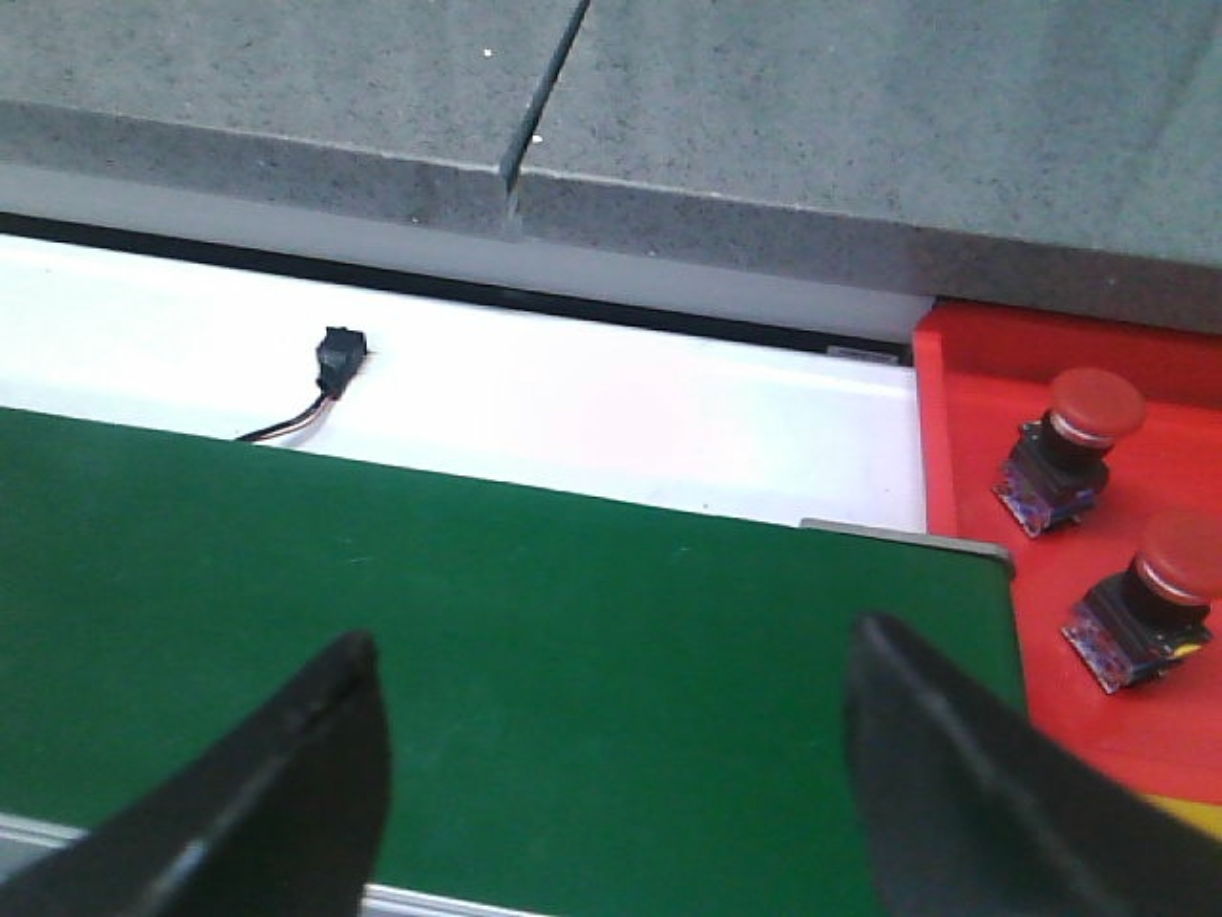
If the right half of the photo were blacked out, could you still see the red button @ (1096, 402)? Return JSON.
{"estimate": "no"}
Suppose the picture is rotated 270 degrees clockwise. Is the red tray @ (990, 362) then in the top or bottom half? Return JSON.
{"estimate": "top"}
